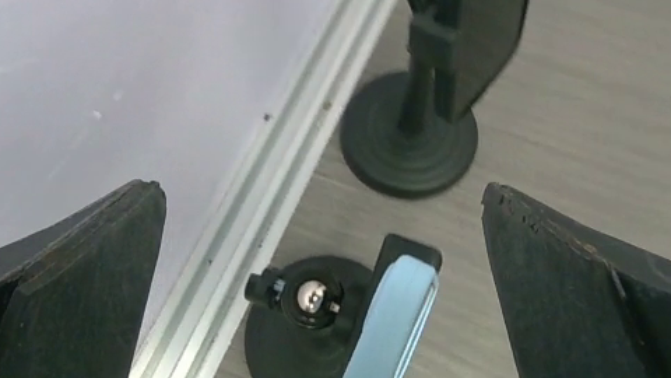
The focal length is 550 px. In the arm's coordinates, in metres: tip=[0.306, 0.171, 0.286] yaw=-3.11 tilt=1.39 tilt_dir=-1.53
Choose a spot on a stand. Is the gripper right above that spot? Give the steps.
Stand: at (404, 153)
Going straight down, the gripper lands at: (344, 342)
Offset right in the picture ~ 0.050 m
Offset up in the picture ~ 0.139 m
Picture right, in the arm's axes = (cos(yaw), sin(yaw)) = (cos(-3.11), sin(-3.11)) = (-1.000, -0.032)
Picture up, in the arm's axes = (-sin(yaw), cos(yaw)) = (0.032, -1.000)
Move = offset right * picture right + offset up * picture up = 0.050 * (-1.000, -0.032) + 0.139 * (0.032, -1.000) = (-0.046, -0.141) m
Goal = tip + move = (0.306, 0.171) + (-0.046, -0.141) = (0.260, 0.030) m
Distance to move = sqrt((-0.046)**2 + (-0.141)**2) = 0.148 m
Lined up (within 0.02 m)? 0.148 >= 0.02, so no
